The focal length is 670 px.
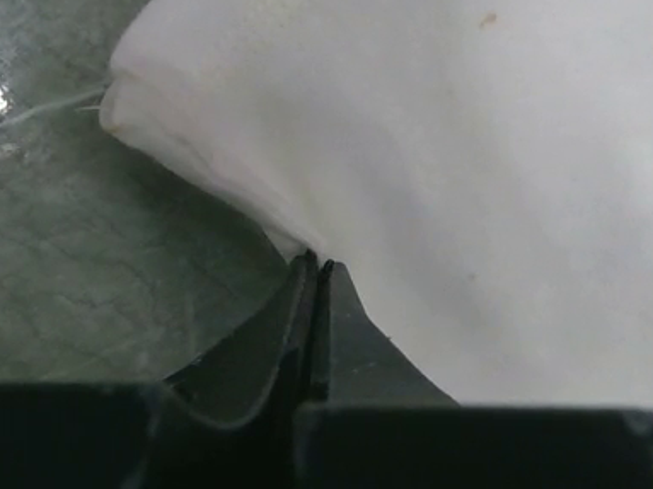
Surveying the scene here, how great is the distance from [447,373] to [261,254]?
2.51 inches

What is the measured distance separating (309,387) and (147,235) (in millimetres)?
72

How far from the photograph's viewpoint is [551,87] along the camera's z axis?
156 mm

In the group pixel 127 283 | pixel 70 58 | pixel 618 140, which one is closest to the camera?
pixel 70 58

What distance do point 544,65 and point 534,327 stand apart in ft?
0.237

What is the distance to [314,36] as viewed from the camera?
0.136 metres

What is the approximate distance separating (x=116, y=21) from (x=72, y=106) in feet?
0.061

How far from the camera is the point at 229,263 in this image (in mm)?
151

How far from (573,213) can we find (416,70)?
60mm

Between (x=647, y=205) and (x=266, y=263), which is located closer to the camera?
(x=266, y=263)

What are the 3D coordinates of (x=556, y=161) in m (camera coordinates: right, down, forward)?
(0.058, -0.021, 0.164)

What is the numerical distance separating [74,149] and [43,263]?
2.5cm

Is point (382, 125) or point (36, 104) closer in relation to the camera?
point (36, 104)

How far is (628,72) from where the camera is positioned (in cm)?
16.0

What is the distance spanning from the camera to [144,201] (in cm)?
14.0

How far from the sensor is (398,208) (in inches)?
6.16

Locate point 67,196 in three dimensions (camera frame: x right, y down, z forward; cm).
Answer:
(-5.2, -1.0, 13.5)

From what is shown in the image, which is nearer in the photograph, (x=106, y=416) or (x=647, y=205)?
(x=106, y=416)

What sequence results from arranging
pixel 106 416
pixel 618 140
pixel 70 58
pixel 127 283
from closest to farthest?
pixel 106 416, pixel 70 58, pixel 127 283, pixel 618 140

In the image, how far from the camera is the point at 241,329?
0.336 feet

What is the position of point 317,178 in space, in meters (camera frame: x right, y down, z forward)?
(-0.002, -0.015, 0.148)

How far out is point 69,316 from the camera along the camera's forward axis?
0.145 m

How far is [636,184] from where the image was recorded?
17.4cm
